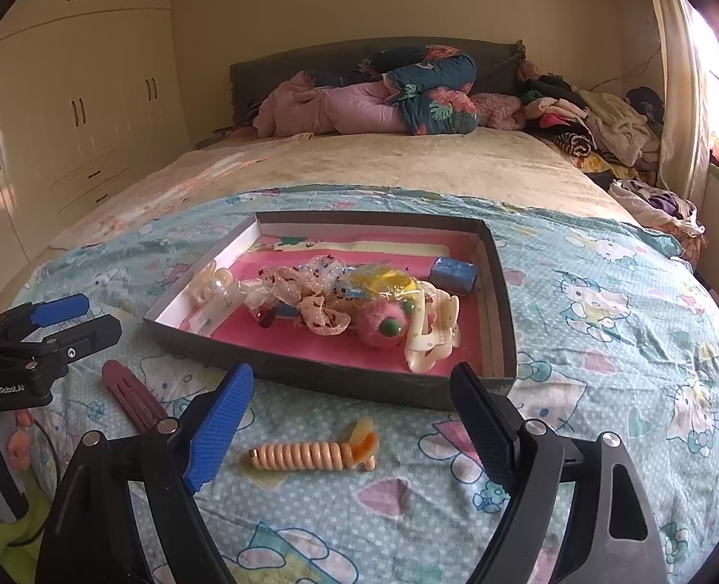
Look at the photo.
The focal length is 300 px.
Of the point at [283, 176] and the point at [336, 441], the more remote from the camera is the point at [283, 176].
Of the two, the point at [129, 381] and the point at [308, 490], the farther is the point at [129, 381].
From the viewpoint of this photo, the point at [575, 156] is 1072 mm away.
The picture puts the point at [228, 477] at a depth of 150 mm.
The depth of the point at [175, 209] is 590 mm.
